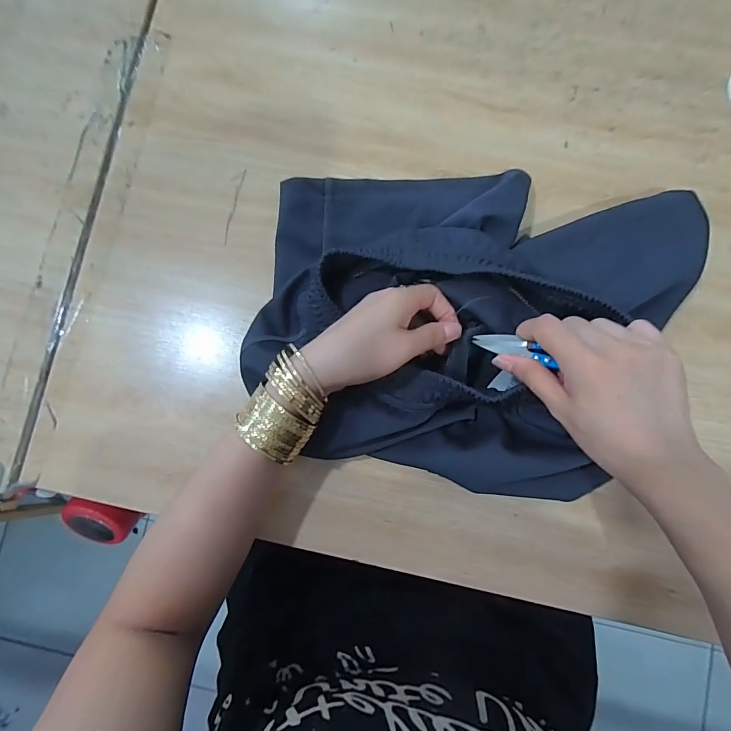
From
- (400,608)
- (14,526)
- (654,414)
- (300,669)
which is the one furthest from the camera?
(14,526)

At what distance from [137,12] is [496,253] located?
43.9 centimetres

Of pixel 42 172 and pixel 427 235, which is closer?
pixel 427 235

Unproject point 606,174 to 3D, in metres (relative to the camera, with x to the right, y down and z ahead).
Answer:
(0.225, -0.179, 0.360)

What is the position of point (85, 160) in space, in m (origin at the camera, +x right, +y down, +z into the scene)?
(-0.270, -0.198, 0.371)

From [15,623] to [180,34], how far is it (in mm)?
1631

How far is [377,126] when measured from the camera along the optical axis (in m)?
0.365

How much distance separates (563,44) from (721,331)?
12.13 inches

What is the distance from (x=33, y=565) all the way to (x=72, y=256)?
52.43 inches

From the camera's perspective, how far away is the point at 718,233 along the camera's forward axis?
0.346 metres

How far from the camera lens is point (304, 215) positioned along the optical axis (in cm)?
35.1

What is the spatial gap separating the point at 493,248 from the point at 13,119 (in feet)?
1.580

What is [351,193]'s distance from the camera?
34.8 centimetres

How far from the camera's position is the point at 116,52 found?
38.0 centimetres

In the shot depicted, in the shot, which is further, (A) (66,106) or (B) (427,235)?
(A) (66,106)

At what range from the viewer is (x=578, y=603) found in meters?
0.322

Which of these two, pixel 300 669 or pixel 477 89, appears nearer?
pixel 300 669

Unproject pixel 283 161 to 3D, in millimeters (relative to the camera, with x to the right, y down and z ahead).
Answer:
(-78, -194, 365)

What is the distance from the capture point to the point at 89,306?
360mm

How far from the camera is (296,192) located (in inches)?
13.78

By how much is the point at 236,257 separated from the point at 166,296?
2.96 inches

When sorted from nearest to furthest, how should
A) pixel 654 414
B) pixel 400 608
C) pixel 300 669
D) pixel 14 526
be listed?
pixel 654 414
pixel 300 669
pixel 400 608
pixel 14 526

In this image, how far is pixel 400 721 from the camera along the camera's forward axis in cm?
19.0
